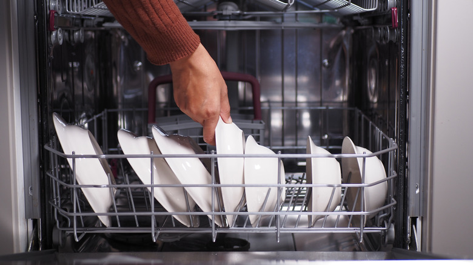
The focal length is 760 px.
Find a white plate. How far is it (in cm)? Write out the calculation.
Position in the image: (87, 165)
Opposite edges: (56, 113), (110, 224)
Size in pixels = √((110 - 56)² + (224 - 113)²) = 123 px
Actual size ≈ 18.5 cm
Distance from the camera = focal length × actual size / size in pixels = 760 × 18.5 / 123 = 114.3 cm
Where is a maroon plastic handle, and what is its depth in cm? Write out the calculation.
Position in the image: (224, 75)
Opposite edges: (148, 95), (258, 89)
Size in pixels = √((258 - 148)² + (95 - 89)²) = 110 px
Actual size ≈ 21.6 cm
Distance from the camera = focal length × actual size / size in pixels = 760 × 21.6 / 110 = 149.2 cm
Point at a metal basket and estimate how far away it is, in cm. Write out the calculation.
Position in the image: (275, 221)
Opposite edges: (49, 202), (393, 187)
Size in pixels = √((393 - 49)² + (202 - 187)²) = 344 px
Actual size ≈ 55.4 cm
Distance from the camera = focal length × actual size / size in pixels = 760 × 55.4 / 344 = 122.4 cm
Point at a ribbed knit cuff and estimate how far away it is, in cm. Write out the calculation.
Position in the image: (171, 44)
Opposite edges: (146, 52), (197, 35)
Size in pixels = √((197 - 146)² + (52 - 35)²) = 54 px
Actual size ≈ 7.7 cm
Distance from the camera = focal length × actual size / size in pixels = 760 × 7.7 / 54 = 108.4 cm
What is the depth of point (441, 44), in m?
1.088
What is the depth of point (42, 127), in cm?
113.5
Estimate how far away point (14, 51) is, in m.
1.107
